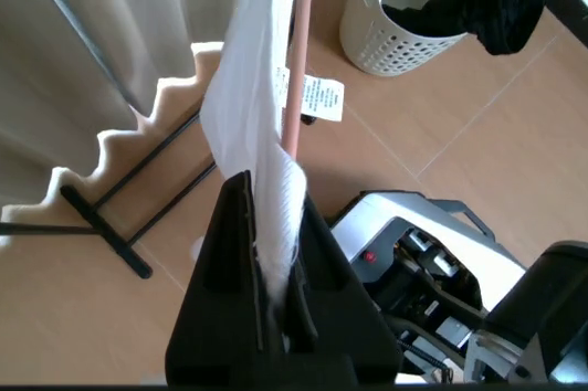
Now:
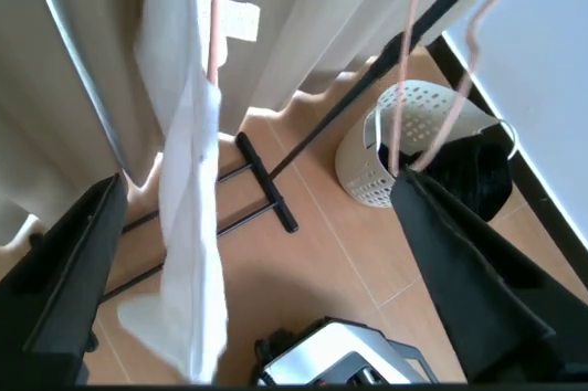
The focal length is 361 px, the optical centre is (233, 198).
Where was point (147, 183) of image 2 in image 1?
[155, 111]
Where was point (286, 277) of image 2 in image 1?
[315, 169]
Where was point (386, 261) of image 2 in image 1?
[414, 129]
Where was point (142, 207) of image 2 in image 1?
[153, 137]
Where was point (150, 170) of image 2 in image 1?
[155, 97]
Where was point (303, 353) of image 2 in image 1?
[343, 230]
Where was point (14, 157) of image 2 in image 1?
[12, 97]
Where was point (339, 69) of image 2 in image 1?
out of view
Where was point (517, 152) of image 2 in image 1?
out of view
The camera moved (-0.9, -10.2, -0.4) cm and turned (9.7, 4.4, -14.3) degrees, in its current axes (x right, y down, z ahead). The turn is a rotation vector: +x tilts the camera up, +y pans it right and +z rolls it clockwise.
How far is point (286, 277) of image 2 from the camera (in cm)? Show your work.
In image 1: (315, 169)
Lens distortion: small
Corrected for the turn = (315, 169) rotated by (-9.7, -4.4, 14.3) degrees = (284, 247)
Disparity in y = 247 - 277 = -30 px
Pixels from centre = 247 - 198 = 49 px
Depth = (focal length * move down - pixels from centre * move ahead) / disparity = (361 * (-10.2) - 49 * (-0.4)) / (-30) = (-3682.2 - (-19.6)) / (-30) = -3662.6 / (-30) = 122.1 cm
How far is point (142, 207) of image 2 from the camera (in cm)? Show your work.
In image 1: (153, 137)
Lens distortion: small
Corrected for the turn = (153, 137) rotated by (-9.7, -4.4, 14.3) degrees = (135, 176)
Disparity in y = 176 - 207 = -31 px
Pixels from centre = 176 - 198 = -22 px
Depth = (focal length * move down - pixels from centre * move ahead) / disparity = (361 * (-10.2) - (-22) * (-0.4)) / (-31) = (-3682.2 - 8.8) / (-31) = -3691 / (-31) = 119.1 cm
